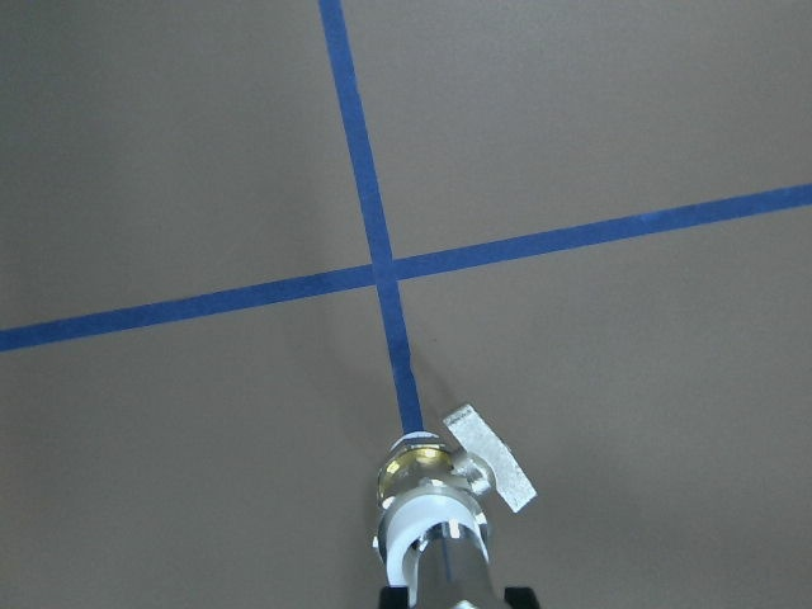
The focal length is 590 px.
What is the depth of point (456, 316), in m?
0.274
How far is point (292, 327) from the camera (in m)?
0.273
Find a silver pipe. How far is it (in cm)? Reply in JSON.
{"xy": [447, 576], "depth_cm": 15.2}
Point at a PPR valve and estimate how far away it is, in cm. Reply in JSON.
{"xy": [432, 480], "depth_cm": 20.7}
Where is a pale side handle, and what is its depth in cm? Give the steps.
Location: (490, 459)
Edge pixels: (456, 410), (528, 502)
Size in the image = √((528 − 456)² + (502 − 410)²) = 117 px
True size ≈ 4.6 cm
Distance = focal length × true size ÷ size in the image = 590 × 4.6 ÷ 117 = 23.2 cm
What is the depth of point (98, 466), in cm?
27.7
